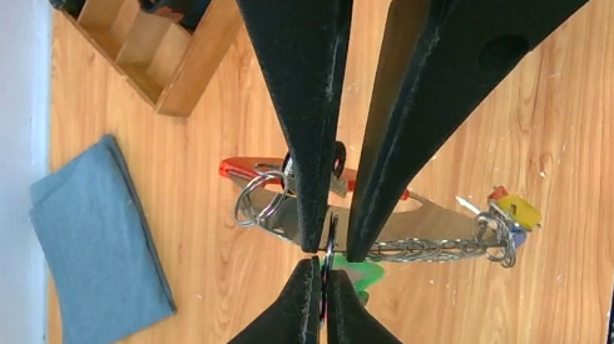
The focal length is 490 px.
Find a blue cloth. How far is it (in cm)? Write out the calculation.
Position in the image: (113, 293)
Opposite edges: (64, 166), (123, 337)
Span in the image = sqrt((123 - 64)**2 + (337 - 166)**2) = 181 px
Actual span ~ 23.5 cm
Depth = focal length * actual span / span in the image = 490 * 23.5 / 181 = 63.6 cm
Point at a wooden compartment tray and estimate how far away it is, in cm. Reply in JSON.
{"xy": [144, 53], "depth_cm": 56.5}
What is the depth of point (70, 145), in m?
0.668
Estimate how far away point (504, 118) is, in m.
0.397
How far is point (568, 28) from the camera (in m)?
0.371
